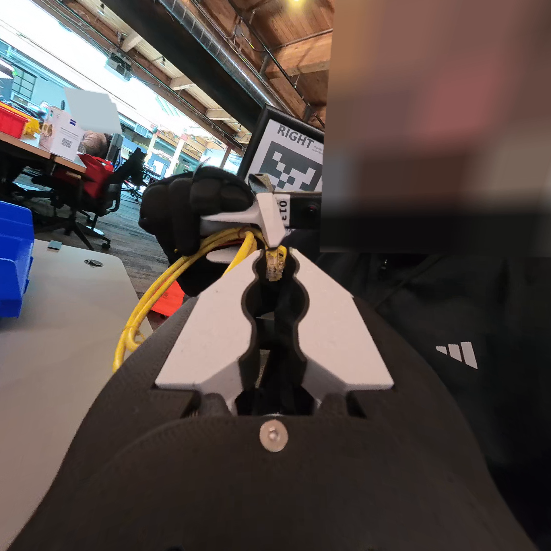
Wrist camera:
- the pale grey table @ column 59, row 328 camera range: 0.325 m
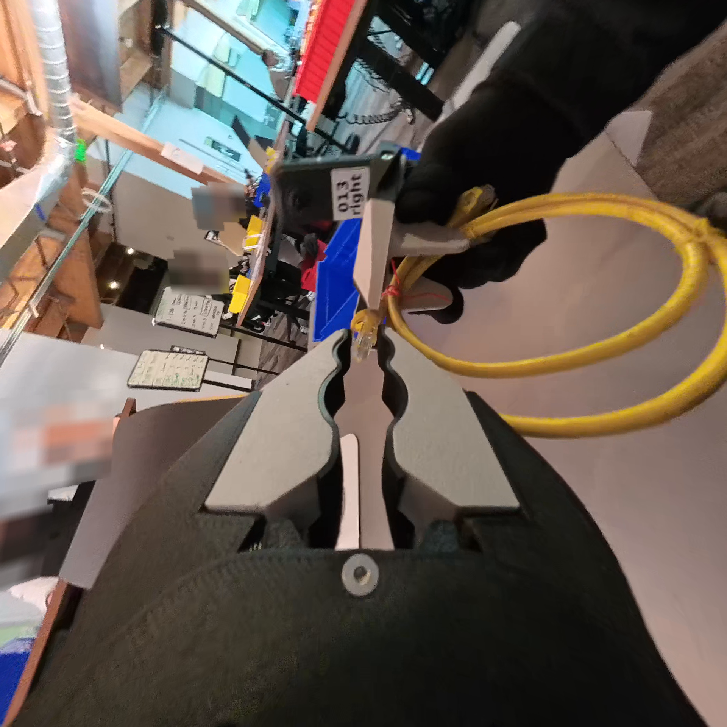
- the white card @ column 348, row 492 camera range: 0.529 m
